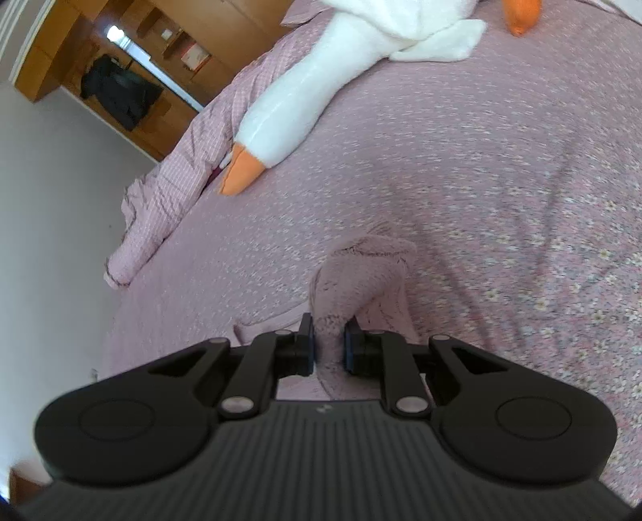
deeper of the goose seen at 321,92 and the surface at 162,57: surface at 162,57
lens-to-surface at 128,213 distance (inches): 43
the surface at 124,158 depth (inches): 103
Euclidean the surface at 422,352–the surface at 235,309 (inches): 14
